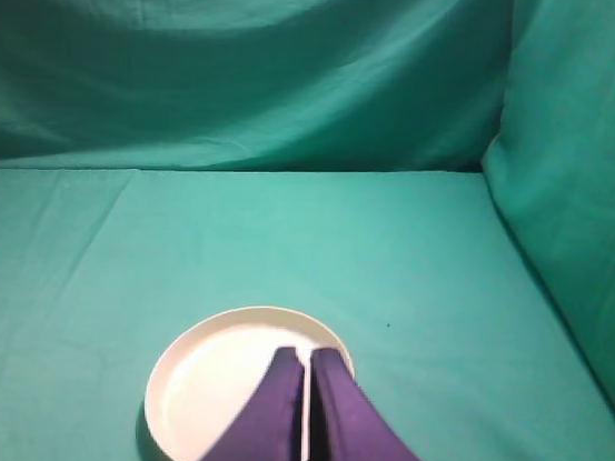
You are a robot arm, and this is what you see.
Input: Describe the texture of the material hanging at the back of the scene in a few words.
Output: Plain, with soft wrinkles and folds
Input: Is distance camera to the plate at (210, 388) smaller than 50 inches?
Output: Yes
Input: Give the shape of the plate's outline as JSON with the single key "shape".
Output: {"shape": "round"}
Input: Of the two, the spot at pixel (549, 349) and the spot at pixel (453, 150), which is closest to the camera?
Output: spot at pixel (549, 349)
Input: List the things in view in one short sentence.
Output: A pale plate on a teal surface, teal cloth hanging behind and to the right, and two dark gripper fingers.
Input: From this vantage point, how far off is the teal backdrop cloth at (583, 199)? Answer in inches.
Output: 20.6
